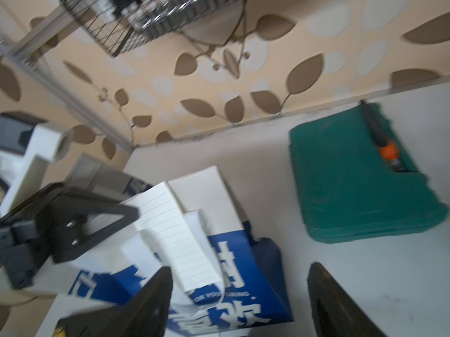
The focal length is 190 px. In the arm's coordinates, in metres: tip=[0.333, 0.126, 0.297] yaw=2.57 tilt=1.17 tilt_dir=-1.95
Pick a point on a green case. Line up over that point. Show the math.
Green case: pixel (360, 200)
Spot straight below the gripper: (313, 312)
Gap right in the picture ≈ 0.107 m
Gap up in the picture ≈ 0.131 m
Picture right, in the arm's axes = (cos(yaw), sin(yaw)) = (cos(2.57), sin(2.57)) = (-0.841, 0.541)
Picture up, in the arm's axes = (-sin(yaw), cos(yaw)) = (-0.541, -0.841)
Move = gap right × picture right + gap up × picture up = 0.107 × (-0.841, 0.541) + 0.131 × (-0.541, -0.841) = (-0.161, -0.052) m
Target = tip + move = (0.333, 0.126) + (-0.161, -0.052) = (0.172, 0.074) m
Length of the move = √((-0.161)² + (-0.052)²) = 0.169 m
Already lined up (within 0.02 m)? 0.169 ≥ 0.02, so no
